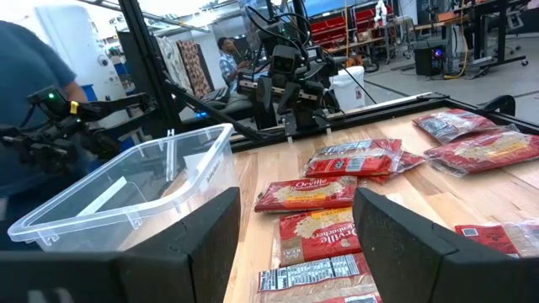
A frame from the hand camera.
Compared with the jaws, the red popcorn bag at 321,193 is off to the right.
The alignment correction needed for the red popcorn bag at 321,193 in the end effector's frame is 6.2 cm right and 14.4 cm down.
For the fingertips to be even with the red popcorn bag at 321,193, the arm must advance 26.7 cm.
